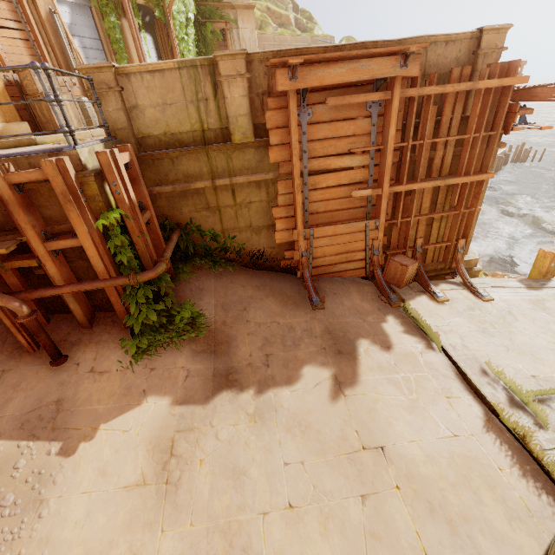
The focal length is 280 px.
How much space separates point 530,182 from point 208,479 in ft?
111

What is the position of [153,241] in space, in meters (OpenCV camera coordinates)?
(-2.48, -0.72, 5.52)

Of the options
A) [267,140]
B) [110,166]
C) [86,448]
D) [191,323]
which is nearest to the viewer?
[86,448]

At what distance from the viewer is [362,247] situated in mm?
7039

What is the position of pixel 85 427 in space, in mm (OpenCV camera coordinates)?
(-2671, 2093, 3859)

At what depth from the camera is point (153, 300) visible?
5.18m

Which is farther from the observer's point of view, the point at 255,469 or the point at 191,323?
the point at 191,323

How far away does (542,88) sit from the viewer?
587 centimetres

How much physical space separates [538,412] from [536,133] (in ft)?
205

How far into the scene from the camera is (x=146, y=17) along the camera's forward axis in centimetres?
1101

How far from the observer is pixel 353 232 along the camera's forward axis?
22.4ft

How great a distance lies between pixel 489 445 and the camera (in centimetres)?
383

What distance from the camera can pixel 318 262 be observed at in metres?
7.08

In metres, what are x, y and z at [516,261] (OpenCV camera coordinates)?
(11.80, -0.79, 13.71)

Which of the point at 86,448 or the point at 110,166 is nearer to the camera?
the point at 86,448

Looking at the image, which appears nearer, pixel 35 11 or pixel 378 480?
pixel 378 480

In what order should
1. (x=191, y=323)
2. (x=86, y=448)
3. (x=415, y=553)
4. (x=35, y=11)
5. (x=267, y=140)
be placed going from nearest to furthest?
(x=415, y=553) → (x=86, y=448) → (x=191, y=323) → (x=267, y=140) → (x=35, y=11)

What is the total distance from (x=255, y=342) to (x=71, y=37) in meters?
11.0

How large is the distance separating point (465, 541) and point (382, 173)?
20.0 ft

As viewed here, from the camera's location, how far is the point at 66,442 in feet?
12.2

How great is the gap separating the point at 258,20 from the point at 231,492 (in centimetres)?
3102

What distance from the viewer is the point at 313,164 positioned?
6098 millimetres

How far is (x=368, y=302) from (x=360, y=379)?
2.41 metres
